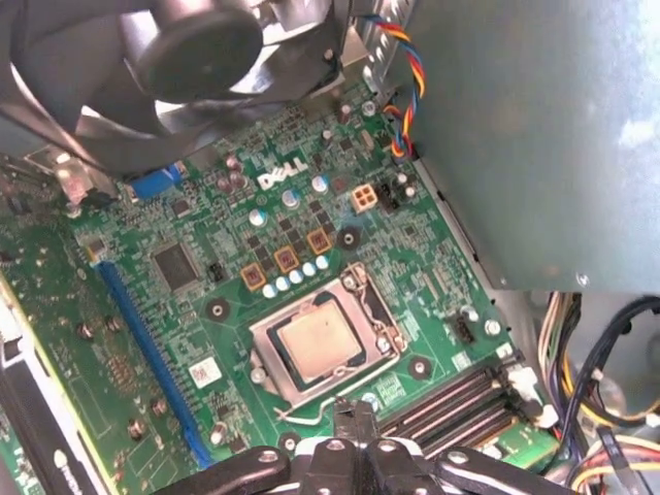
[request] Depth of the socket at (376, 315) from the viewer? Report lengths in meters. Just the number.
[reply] 0.21
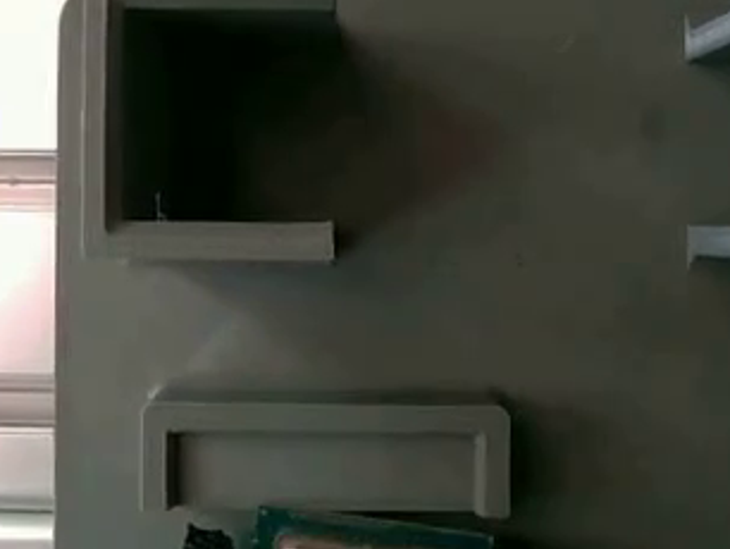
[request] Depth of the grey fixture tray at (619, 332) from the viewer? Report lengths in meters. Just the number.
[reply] 0.17
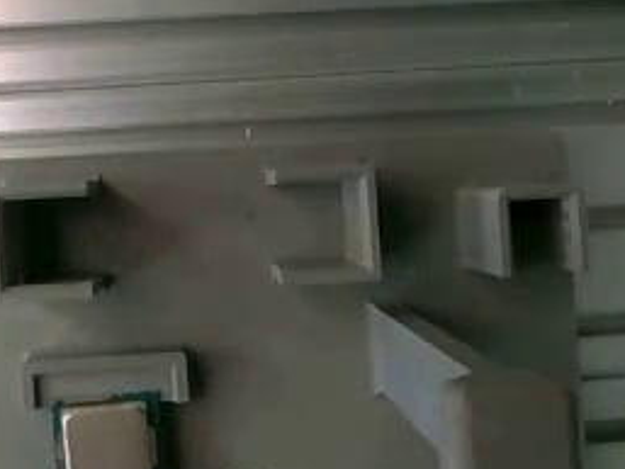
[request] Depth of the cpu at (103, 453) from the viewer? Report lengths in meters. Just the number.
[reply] 0.34
